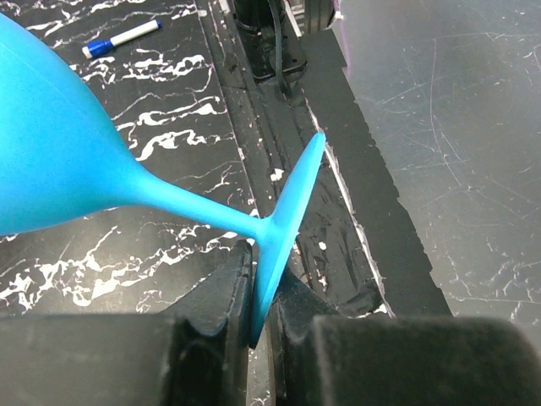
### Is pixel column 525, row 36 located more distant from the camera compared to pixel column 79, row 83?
Yes.

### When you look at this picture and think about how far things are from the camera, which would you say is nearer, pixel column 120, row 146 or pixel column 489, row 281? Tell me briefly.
Pixel column 120, row 146, it seems.

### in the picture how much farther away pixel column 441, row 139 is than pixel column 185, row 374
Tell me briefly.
Roughly 37.0 centimeters farther from the camera.

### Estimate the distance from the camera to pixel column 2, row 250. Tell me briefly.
40.9 centimeters.

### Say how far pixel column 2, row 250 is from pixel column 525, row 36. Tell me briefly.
Best guess: 67.0 centimeters.

